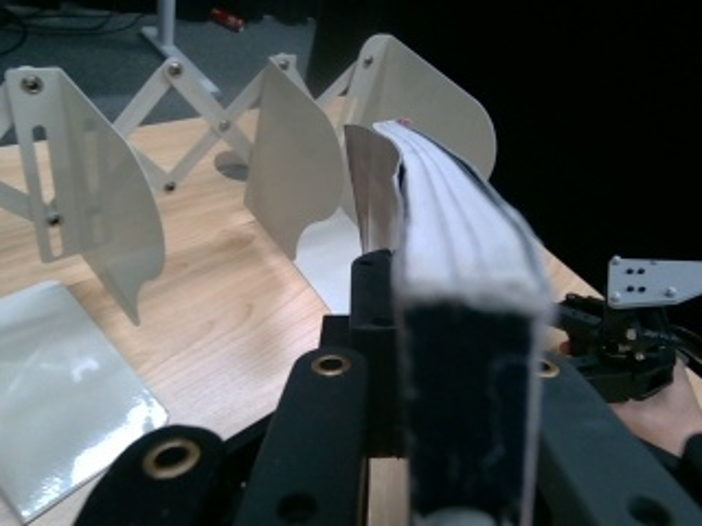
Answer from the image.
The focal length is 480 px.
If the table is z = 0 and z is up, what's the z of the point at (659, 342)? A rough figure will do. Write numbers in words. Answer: one hundred five millimetres
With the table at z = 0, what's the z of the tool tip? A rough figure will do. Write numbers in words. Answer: two hundred sixteen millimetres
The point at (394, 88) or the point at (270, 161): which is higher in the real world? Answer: the point at (394, 88)
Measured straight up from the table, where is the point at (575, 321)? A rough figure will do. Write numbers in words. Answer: sixty millimetres
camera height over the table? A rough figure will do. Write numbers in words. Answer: two hundred ninety-five millimetres
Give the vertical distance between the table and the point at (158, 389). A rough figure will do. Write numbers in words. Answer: zero millimetres
